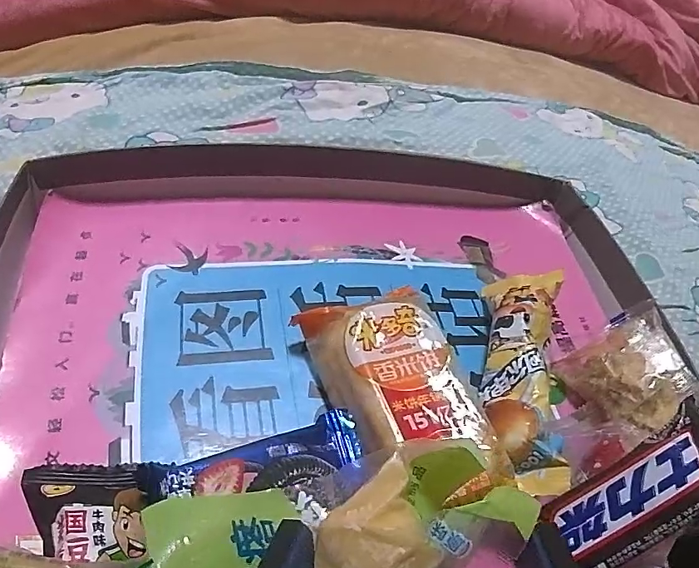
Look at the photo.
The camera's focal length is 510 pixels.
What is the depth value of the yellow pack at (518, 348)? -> 0.189 m
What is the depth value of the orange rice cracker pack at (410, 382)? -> 0.164 m
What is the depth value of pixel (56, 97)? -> 0.320 m
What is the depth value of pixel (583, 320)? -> 0.244 m
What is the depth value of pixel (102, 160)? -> 0.228 m
